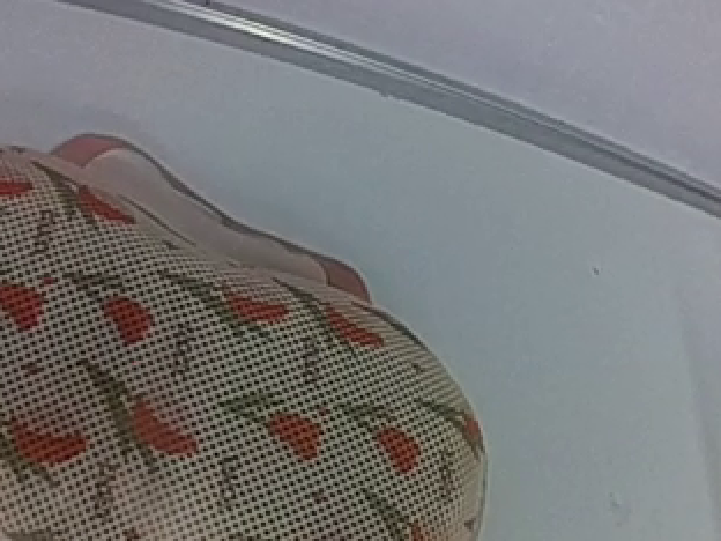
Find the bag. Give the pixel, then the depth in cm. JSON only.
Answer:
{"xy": [130, 408], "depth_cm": 28.7}

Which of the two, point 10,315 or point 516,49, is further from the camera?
point 516,49

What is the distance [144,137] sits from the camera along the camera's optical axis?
0.425 meters

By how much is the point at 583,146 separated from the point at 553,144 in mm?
36

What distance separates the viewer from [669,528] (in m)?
0.446

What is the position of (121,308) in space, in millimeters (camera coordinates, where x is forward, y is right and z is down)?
(302, -94, 14)

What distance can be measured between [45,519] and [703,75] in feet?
1.815

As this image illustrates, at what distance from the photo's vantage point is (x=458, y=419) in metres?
0.347

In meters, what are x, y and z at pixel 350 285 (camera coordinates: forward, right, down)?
(0.421, -0.005, 0.008)

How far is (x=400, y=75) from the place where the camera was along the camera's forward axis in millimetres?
556

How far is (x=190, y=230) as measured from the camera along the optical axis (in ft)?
1.313

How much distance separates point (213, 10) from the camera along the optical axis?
1.672ft

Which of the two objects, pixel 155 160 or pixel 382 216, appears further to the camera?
pixel 382 216

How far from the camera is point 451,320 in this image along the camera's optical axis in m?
0.452

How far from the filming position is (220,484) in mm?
290

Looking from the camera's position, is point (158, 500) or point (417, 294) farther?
point (417, 294)

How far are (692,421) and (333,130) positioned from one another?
30.7 centimetres

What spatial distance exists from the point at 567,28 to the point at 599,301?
19.9cm
